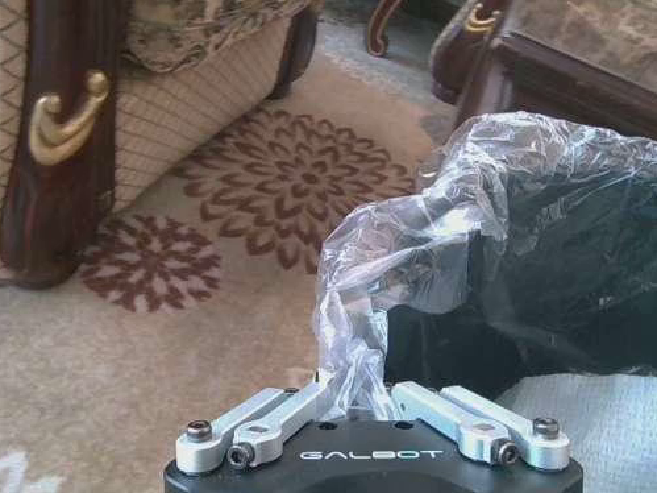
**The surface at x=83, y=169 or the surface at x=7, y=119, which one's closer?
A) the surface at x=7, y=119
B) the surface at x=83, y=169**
A)

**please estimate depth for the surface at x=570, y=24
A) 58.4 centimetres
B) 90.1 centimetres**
A)

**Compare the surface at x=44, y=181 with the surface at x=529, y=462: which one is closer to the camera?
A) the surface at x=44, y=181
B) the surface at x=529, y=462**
B)

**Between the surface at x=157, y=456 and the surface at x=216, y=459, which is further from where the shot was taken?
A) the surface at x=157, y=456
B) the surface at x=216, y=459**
A)

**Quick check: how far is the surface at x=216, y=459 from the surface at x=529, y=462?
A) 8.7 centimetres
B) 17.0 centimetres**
A)

